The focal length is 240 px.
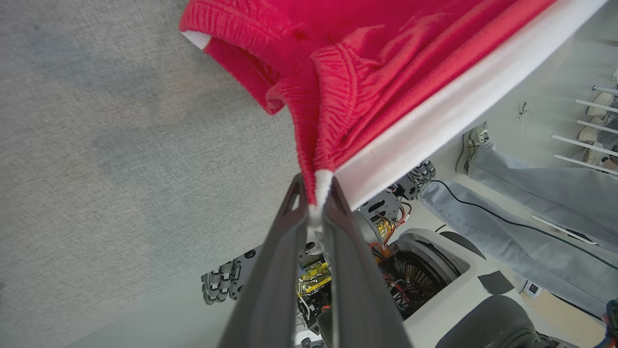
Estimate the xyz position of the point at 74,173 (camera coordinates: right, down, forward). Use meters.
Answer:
(-0.162, 0.005, 0.156)

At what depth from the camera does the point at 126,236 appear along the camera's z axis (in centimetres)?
19.7

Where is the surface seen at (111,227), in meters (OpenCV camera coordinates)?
(-0.162, 0.051, 0.188)

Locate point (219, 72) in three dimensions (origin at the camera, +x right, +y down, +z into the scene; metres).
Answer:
(-0.063, -0.066, 0.166)

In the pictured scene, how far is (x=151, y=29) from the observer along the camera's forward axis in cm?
14.0

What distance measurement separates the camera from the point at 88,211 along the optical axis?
0.567ft

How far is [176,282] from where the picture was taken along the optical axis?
0.256m

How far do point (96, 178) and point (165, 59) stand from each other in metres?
0.099

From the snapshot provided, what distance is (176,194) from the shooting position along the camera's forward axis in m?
0.198

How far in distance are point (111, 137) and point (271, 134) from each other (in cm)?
11.4

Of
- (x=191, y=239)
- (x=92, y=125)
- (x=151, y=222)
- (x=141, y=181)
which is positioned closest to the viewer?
(x=92, y=125)

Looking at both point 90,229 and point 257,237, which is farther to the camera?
point 257,237

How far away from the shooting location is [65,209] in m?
0.165

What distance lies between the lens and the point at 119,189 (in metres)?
0.175

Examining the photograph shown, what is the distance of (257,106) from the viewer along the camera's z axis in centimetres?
18.9

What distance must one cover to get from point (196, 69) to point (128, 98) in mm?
47

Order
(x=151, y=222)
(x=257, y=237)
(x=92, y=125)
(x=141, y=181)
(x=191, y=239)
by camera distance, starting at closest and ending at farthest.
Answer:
1. (x=92, y=125)
2. (x=141, y=181)
3. (x=151, y=222)
4. (x=191, y=239)
5. (x=257, y=237)

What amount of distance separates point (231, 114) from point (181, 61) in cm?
4.8

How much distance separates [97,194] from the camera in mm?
170

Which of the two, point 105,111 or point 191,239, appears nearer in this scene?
point 105,111

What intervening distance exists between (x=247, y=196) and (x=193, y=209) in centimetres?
5.0

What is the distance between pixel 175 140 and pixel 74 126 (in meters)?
0.059
